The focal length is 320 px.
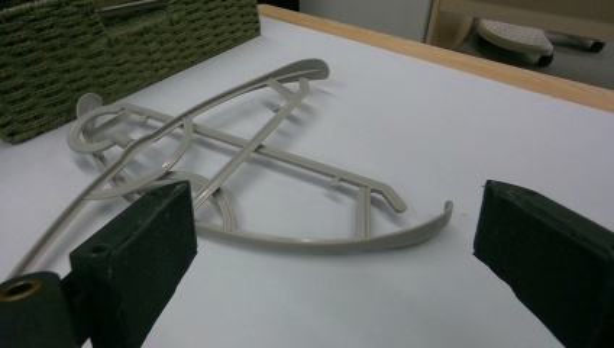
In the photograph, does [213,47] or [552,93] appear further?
[213,47]

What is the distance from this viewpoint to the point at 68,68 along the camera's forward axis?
1.148 feet

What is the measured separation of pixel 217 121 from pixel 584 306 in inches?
13.60

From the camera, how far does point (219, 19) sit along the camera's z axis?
456 millimetres

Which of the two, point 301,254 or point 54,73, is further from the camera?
point 54,73

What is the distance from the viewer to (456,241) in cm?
23.2

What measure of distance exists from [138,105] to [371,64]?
30.9 centimetres

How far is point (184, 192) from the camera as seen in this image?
85mm

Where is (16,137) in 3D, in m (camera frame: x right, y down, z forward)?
(-0.319, -0.040, 0.344)

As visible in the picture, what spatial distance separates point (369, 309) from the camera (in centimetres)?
20.1

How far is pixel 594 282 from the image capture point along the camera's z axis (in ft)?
0.204

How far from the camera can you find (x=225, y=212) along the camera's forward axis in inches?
10.12

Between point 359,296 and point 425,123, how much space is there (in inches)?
8.05

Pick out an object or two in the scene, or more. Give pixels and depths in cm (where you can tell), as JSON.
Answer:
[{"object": "basket", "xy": [109, 50], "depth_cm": 37.0}, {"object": "crossed hangers", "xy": [239, 145]}]

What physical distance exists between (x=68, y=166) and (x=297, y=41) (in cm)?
35.5

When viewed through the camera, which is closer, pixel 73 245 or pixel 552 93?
pixel 73 245

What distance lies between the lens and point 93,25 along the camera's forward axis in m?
0.349

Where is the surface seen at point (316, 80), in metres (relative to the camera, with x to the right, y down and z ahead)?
(0.013, -0.121, 0.410)
